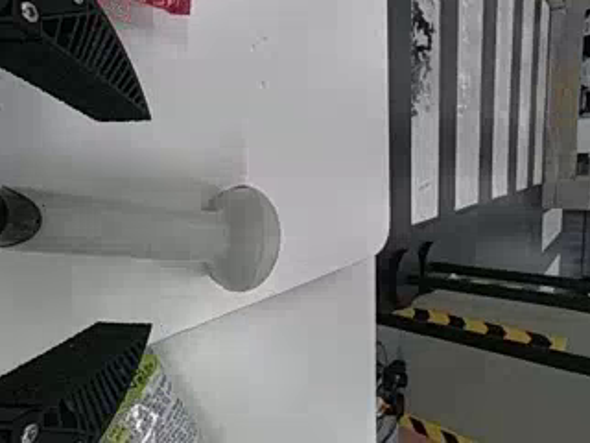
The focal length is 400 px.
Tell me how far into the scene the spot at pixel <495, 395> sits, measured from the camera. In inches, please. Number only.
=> 77.7
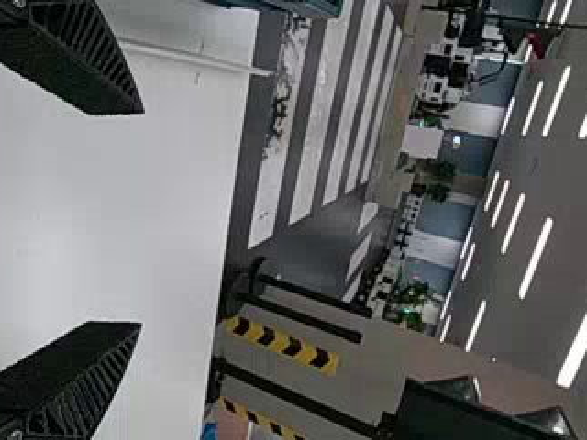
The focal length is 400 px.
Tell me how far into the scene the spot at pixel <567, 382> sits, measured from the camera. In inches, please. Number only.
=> 146.6
